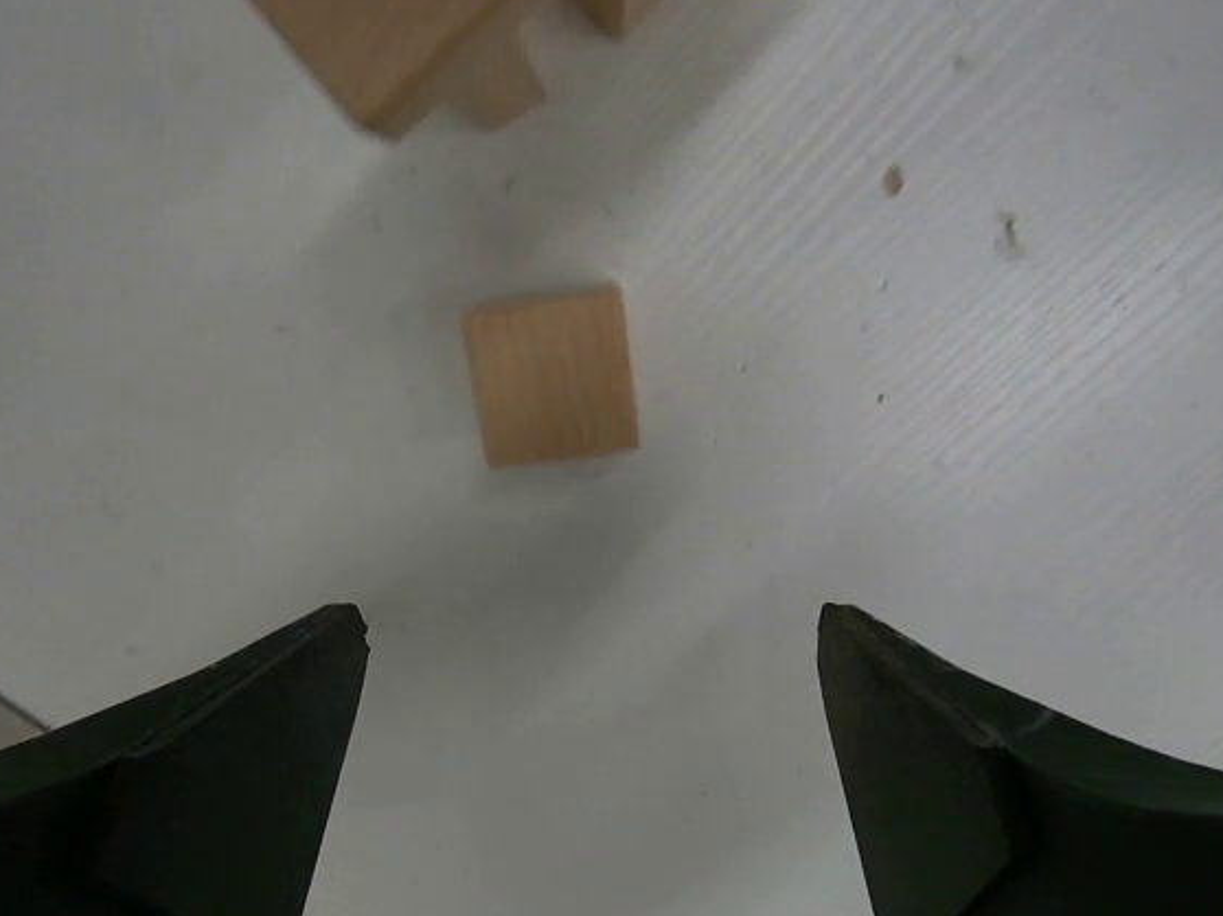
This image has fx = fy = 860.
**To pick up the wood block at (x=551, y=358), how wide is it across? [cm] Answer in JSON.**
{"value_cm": 2.9}

